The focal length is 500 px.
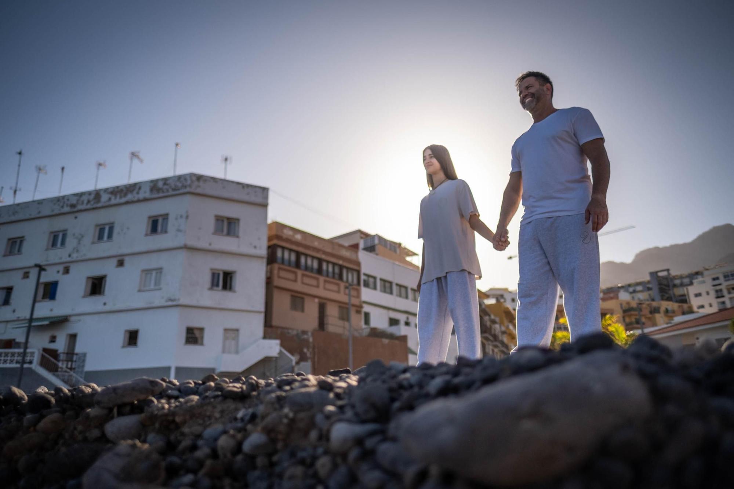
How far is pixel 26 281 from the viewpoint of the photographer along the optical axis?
1148 inches

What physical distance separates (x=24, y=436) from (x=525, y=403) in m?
2.94

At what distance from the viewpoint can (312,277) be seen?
33062 mm

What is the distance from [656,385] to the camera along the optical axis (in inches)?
57.6

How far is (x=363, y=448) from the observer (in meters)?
1.81

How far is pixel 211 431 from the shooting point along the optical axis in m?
2.49

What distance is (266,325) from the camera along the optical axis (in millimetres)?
29766

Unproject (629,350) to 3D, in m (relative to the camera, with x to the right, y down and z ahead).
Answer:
(1.02, 0.41, 1.93)

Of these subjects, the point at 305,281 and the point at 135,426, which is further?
the point at 305,281

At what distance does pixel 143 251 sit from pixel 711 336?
94.8 ft

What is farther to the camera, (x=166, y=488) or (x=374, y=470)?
(x=166, y=488)

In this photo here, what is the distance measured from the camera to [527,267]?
371 centimetres

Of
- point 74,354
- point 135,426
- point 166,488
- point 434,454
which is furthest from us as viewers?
point 74,354

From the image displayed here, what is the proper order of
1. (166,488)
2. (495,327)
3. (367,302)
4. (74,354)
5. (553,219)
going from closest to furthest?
(166,488) < (553,219) < (74,354) < (367,302) < (495,327)

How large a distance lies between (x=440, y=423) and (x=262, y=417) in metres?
1.31

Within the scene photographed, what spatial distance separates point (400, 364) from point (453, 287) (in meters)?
1.92

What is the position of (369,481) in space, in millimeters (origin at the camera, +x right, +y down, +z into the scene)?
(8, 771, 1618)

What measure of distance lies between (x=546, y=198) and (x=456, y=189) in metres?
1.23

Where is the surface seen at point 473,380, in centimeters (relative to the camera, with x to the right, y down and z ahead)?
(41, 52, 190)

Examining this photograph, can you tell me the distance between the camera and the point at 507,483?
1.27 meters

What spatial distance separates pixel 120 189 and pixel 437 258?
95.7 feet

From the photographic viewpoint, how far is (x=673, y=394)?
4.72 feet

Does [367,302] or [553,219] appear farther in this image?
[367,302]
